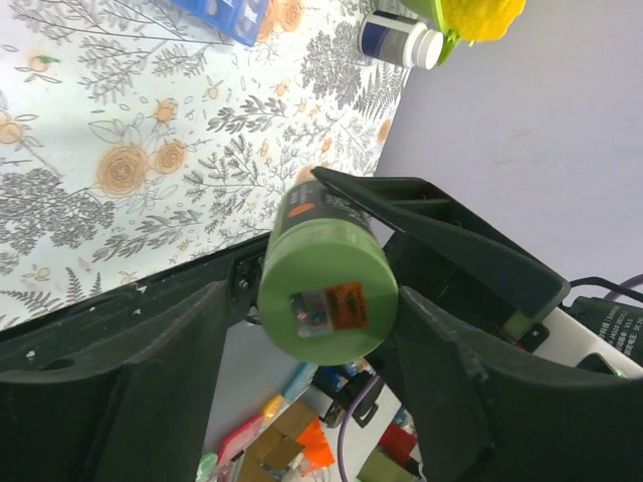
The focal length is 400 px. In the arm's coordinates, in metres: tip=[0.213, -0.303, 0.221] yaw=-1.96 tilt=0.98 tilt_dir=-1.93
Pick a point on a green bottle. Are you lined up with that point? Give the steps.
Green bottle: pixel (327, 301)
Spot straight below the gripper: (310, 292)
Gap right in the image ~ -0.005 m (measured parallel to the ground, though from here the point appears right of the landing spot)
Gap up in the image ~ 0.009 m (measured parallel to the ground, though from here the point appears below the landing spot)
Image right, in the arm's axes = (cos(yaw), sin(yaw)) = (cos(-1.96), sin(-1.96)) = (-0.379, -0.925)
Image up, in the arm's axes = (-sin(yaw), cos(yaw)) = (0.925, -0.379)
Move = gap right * image right + gap up * image up = -0.005 * (-0.379, -0.925) + 0.009 * (0.925, -0.379) = (0.010, 0.001) m
Target = tip + move = (0.213, -0.303) + (0.010, 0.001) = (0.223, -0.302) m
Distance to move = sqrt(0.010**2 + 0.001**2) = 0.010 m
Lined up (within 0.02 m)? 0.010 < 0.02, so yes
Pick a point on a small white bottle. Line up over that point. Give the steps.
Small white bottle: pixel (400, 40)
Spot straight below the gripper: (310, 292)
Gap right in the image ~ 0.360 m
Gap up in the image ~ -0.052 m (measured parallel to the ground, though from here the point appears above the landing spot)
Image right, in the arm's axes = (cos(yaw), sin(yaw)) = (cos(-1.96), sin(-1.96)) = (-0.379, -0.925)
Image up, in the arm's axes = (-sin(yaw), cos(yaw)) = (0.925, -0.379)
Move = gap right * image right + gap up * image up = 0.360 * (-0.379, -0.925) + (-0.052) * (0.925, -0.379) = (-0.185, -0.313) m
Target = tip + move = (0.213, -0.303) + (-0.185, -0.313) = (0.028, -0.616) m
Distance to move = sqrt((-0.185)**2 + (-0.313)**2) = 0.364 m
Lined up before the move (within 0.02 m)? 0.364 >= 0.02, so no
